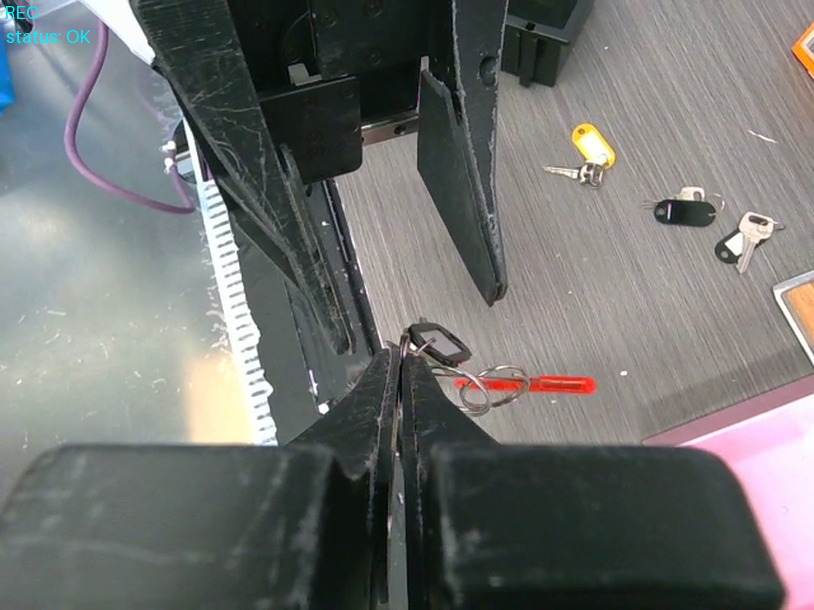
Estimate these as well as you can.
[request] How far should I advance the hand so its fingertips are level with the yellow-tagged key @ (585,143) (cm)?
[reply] 32.0
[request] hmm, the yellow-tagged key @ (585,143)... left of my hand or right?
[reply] right
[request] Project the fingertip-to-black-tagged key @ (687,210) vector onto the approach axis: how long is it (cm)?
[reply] 25.1
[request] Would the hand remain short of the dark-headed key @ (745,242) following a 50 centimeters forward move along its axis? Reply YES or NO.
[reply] NO
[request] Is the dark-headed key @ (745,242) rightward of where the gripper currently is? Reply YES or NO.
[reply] YES
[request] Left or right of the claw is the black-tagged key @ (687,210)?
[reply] right
